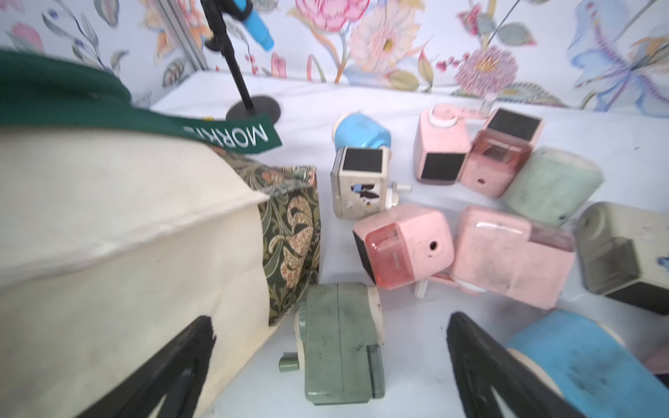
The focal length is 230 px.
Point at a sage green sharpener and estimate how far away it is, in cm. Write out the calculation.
Pixel: (338, 317)
Endpoints: (297, 344), (382, 342)
Size in pixels = sqrt((382 - 297)^2 + (344 - 342)^2) = 85 px
Physical size: about 6.9 cm
Depth = focal length * physical size / size in pixels = 230 * 6.9 / 85 = 18.7 cm
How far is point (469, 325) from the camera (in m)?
0.082
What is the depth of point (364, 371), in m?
0.171
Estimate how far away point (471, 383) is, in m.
0.082
